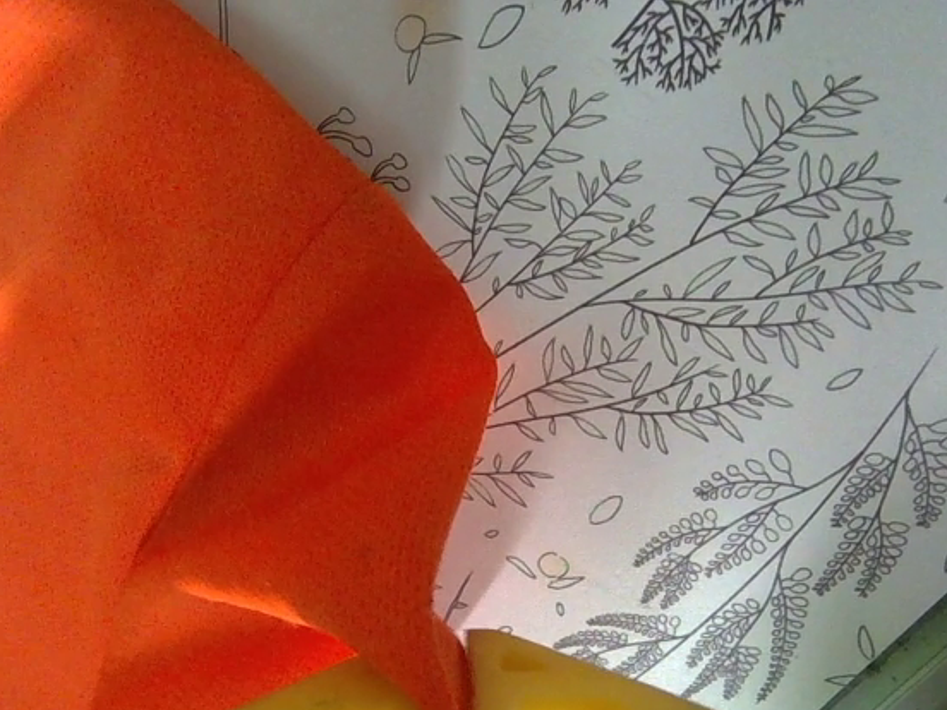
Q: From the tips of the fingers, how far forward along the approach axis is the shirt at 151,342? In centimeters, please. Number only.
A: 6.6
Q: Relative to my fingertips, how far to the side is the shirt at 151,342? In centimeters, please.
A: 6.4 left
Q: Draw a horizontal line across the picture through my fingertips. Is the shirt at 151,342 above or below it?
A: above
